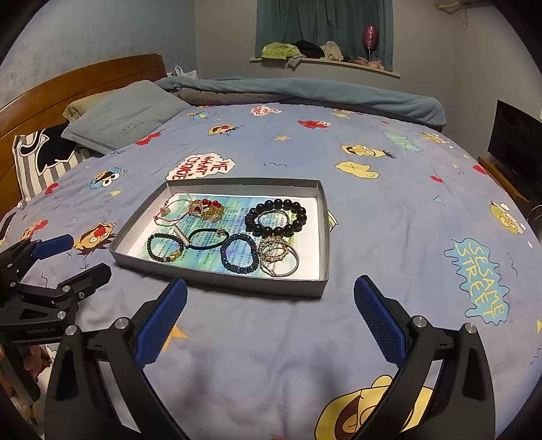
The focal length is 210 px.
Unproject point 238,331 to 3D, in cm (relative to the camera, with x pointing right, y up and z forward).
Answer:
(-2.9, -10.9, 18.6)

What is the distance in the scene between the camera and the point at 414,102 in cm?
80.2

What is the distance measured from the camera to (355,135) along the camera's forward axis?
62.0 cm

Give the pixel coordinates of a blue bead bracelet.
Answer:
(240,253)

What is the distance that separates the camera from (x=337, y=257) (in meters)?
0.25

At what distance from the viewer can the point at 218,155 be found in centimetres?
51.7

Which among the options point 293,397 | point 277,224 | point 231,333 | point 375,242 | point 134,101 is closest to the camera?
point 293,397

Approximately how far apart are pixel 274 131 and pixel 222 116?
0.34 meters

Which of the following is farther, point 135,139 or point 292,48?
point 292,48

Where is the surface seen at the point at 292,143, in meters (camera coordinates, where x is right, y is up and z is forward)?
(0.069, 0.226, 0.564)

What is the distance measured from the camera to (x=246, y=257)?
261 millimetres

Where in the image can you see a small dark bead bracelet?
(164, 247)

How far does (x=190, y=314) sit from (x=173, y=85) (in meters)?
1.45

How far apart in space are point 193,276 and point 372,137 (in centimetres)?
69.1

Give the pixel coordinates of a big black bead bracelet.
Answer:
[275,217]

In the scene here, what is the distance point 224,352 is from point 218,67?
2575 mm

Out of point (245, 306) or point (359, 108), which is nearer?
point (245, 306)

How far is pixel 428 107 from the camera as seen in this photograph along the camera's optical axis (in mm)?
769

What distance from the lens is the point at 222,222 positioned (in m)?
0.32

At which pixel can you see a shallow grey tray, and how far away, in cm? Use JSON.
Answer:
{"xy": [216, 282], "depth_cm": 21.5}

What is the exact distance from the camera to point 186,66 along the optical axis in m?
1.63

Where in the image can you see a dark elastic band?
(207, 238)
